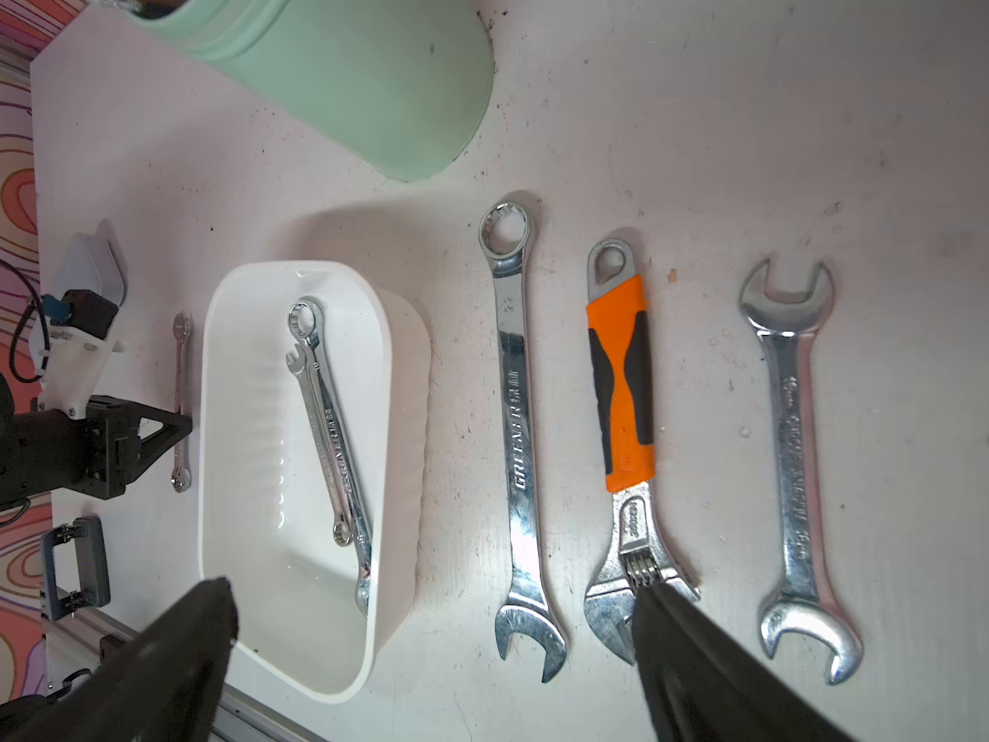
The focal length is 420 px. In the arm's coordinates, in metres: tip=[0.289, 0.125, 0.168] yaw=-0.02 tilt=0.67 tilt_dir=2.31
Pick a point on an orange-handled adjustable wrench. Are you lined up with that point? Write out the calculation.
Orange-handled adjustable wrench: pixel (622, 397)
Where the gripper would land, going straight down: (584, 469)
Error right in the image ≈ 0.021 m
Error up in the image ≈ 0.039 m
Image right, in the arm's axes = (cos(yaw), sin(yaw)) = (cos(-0.02), sin(-0.02)) = (1.000, -0.020)
Image up, in the arm's axes = (-sin(yaw), cos(yaw)) = (0.020, 1.000)
Move = error right · image right + error up · image up = 0.021 · (1.000, -0.020) + 0.039 · (0.020, 1.000) = (0.022, 0.039) m
New position = tip + move = (0.289, 0.125) + (0.022, 0.039) = (0.311, 0.164) m
Length of the move = √(0.022² + 0.039²) = 0.045 m
Lined up (within 0.02 m)? 0.045 ≥ 0.02, so no
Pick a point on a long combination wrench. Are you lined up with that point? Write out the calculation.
Long combination wrench: pixel (520, 437)
Where the gripper would land, going straight down: (584, 469)
Error right in the image ≈ -0.035 m
Error up in the image ≈ 0.015 m
Image right, in the arm's axes = (cos(yaw), sin(yaw)) = (cos(-0.02), sin(-0.02)) = (1.000, -0.020)
Image up, in the arm's axes = (-sin(yaw), cos(yaw)) = (0.020, 1.000)
Move = error right · image right + error up · image up = -0.035 · (1.000, -0.020) + 0.015 · (0.020, 1.000) = (-0.035, 0.016) m
New position = tip + move = (0.289, 0.125) + (-0.035, 0.016) = (0.254, 0.141) m
Length of the move = √((-0.035)² + 0.016²) = 0.038 m
Lined up (within 0.02 m)? 0.038 ≥ 0.02, so no
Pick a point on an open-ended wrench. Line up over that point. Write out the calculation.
Open-ended wrench: pixel (797, 462)
Where the gripper would land, going straight down: (584, 469)
Error right in the image ≈ 0.094 m
Error up in the image ≈ 0.014 m
Image right, in the arm's axes = (cos(yaw), sin(yaw)) = (cos(-0.02), sin(-0.02)) = (1.000, -0.020)
Image up, in the arm's axes = (-sin(yaw), cos(yaw)) = (0.020, 1.000)
Move = error right · image right + error up · image up = 0.094 · (1.000, -0.020) + 0.014 · (0.020, 1.000) = (0.094, 0.012) m
New position = tip + move = (0.289, 0.125) + (0.094, 0.012) = (0.383, 0.137) m
Length of the move = √(0.094² + 0.012²) = 0.095 m
Lined up already (within 0.02 m)? 0.095 ≥ 0.02, so no
